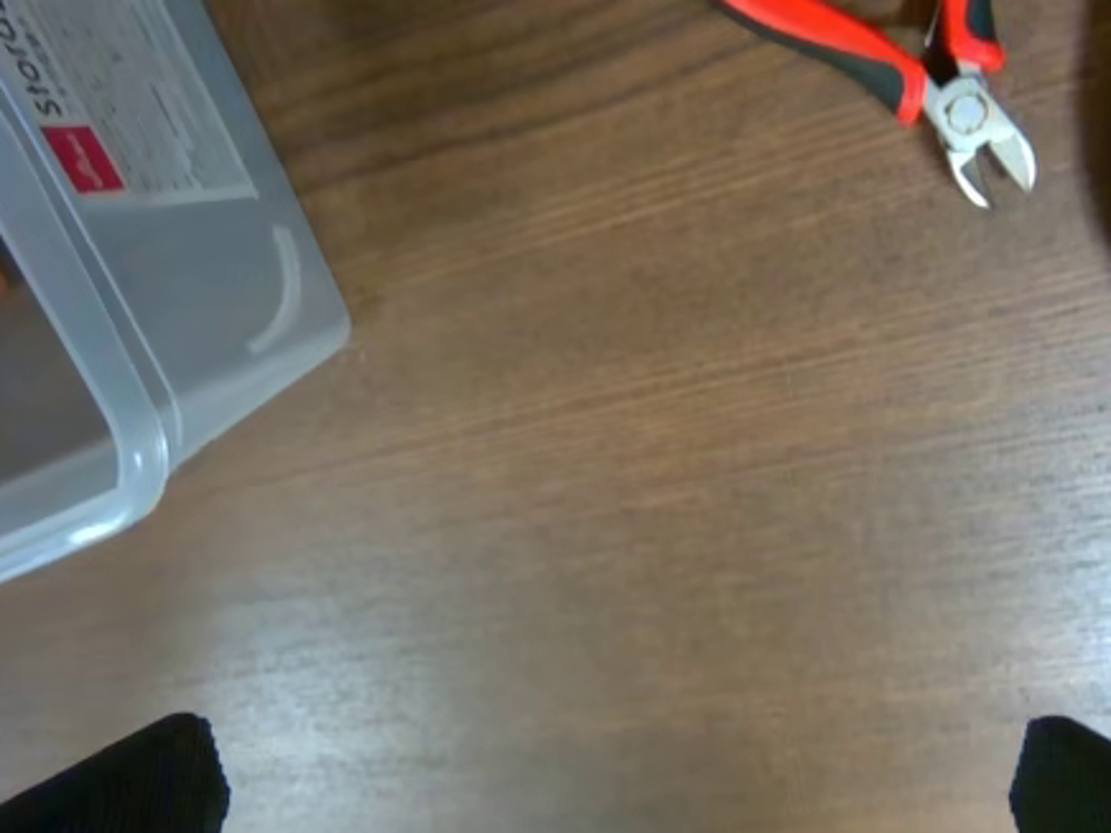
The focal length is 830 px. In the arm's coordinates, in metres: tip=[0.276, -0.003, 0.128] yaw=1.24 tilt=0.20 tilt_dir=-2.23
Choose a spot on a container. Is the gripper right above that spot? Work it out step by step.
Container: pixel (14, 411)
Going straight down, the gripper lands at: (713, 403)
Error right in the picture ~ -0.229 m
Error up in the picture ~ -0.017 m
Picture right, in the arm's axes = (cos(yaw), sin(yaw)) = (cos(1.24), sin(1.24)) = (0.325, 0.946)
Picture up, in the arm's axes = (-sin(yaw), cos(yaw)) = (-0.946, 0.325)
Move = error right * picture right + error up * picture up = -0.229 * (0.325, 0.946) + (-0.017) * (-0.946, 0.325) = (-0.058, -0.222) m
Goal = tip + move = (0.276, -0.003) + (-0.058, -0.222) = (0.218, -0.225) m
Length of the move = sqrt((-0.058)**2 + (-0.222)**2) = 0.229 m
Lined up (within 0.02 m)? 0.229 >= 0.02, so no
